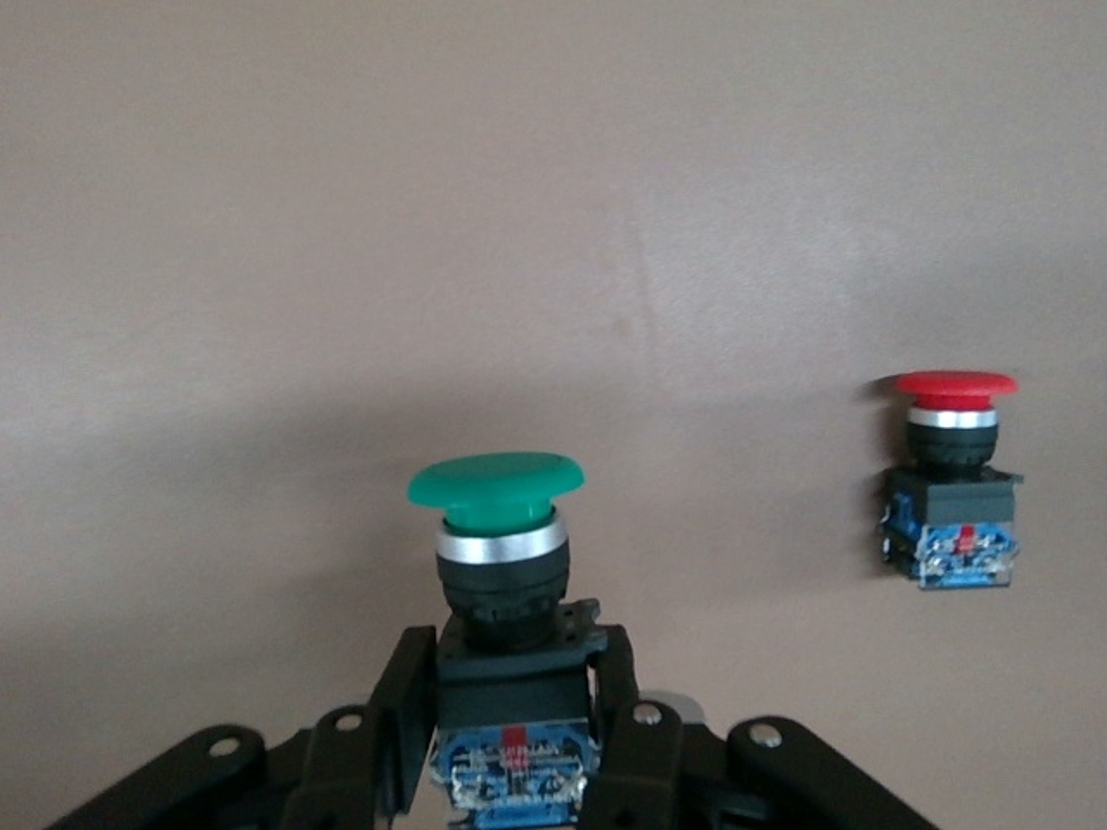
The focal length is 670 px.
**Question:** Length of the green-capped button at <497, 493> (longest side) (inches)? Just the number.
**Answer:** 1.3

